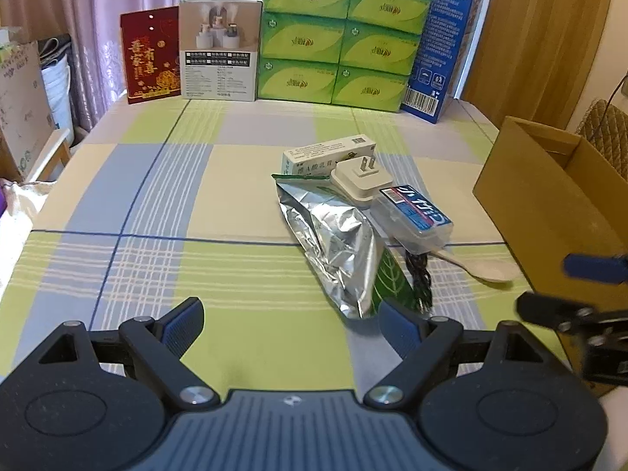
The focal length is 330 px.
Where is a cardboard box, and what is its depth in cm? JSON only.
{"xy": [448, 32], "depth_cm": 43.6}
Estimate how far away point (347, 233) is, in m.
0.283
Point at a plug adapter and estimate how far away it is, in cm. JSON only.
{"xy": [359, 177], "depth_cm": 36.0}
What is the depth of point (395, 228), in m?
0.319
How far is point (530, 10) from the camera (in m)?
0.494
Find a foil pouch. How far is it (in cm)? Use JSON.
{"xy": [357, 271], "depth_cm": 26.0}
